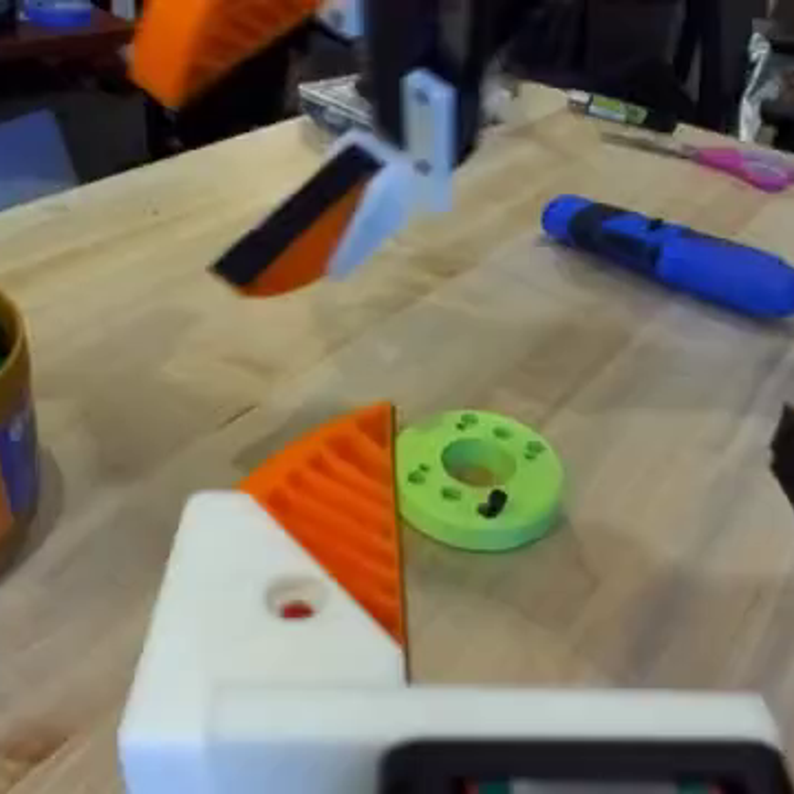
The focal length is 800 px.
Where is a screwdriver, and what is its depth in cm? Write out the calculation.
Pixel: (713, 267)
Opposite edges: (675, 286), (694, 232)
Apparent size = √((694 - 675)² + (286 - 232)²) = 57 px
Actual size ≈ 4.1 cm
Depth = focal length × actual size / apparent size = 800 × 4.1 / 57 = 57.5 cm
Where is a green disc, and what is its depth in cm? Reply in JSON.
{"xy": [479, 466], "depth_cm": 42.6}
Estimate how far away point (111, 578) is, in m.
0.35
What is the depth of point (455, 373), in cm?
50.2
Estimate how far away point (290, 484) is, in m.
0.18
